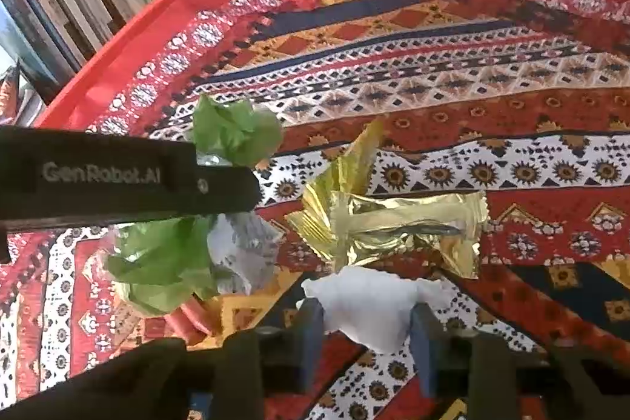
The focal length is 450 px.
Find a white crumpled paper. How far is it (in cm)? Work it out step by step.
Position in the image: (371, 302)
Edge pixels: (367, 347), (380, 271)
Span in pixels = sqrt((380 - 367)^2 + (347 - 271)^2) = 77 px
Physical span: about 2.6 cm
Depth = focal length * physical span / span in pixels = 450 * 2.6 / 77 = 15.2 cm
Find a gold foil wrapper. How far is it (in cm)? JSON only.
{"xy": [401, 223], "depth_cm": 20.8}
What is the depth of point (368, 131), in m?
0.249
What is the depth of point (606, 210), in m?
0.208
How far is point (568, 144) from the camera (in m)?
0.233
